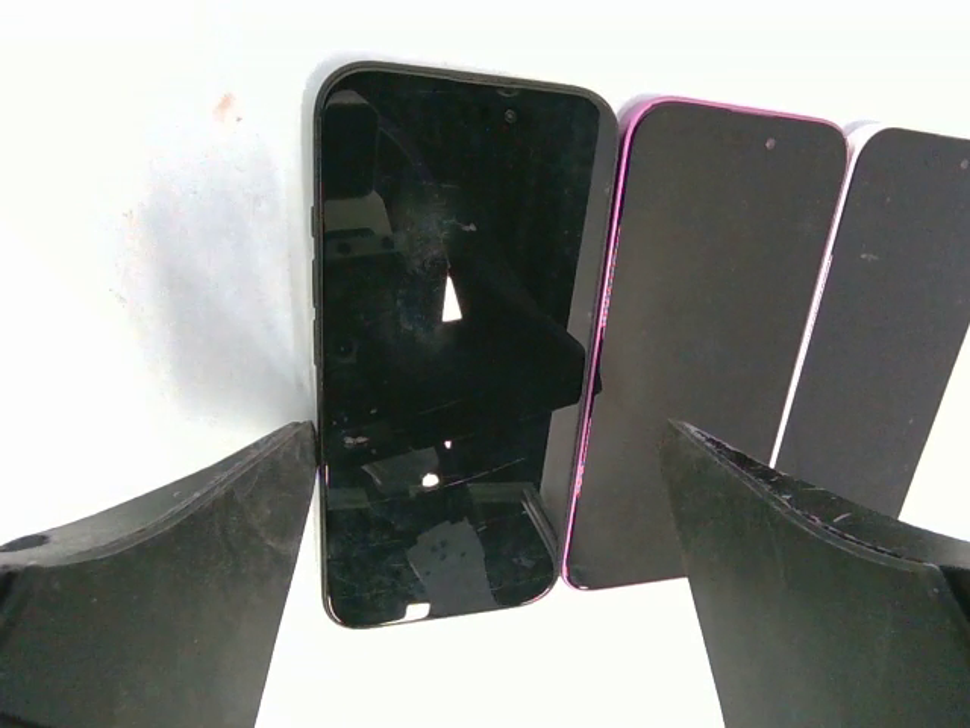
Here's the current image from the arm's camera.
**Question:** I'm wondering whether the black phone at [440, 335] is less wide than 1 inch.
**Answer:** no

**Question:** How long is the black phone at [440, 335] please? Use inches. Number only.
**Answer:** 5.8

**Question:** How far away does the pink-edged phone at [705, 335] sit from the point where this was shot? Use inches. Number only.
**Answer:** 6.8

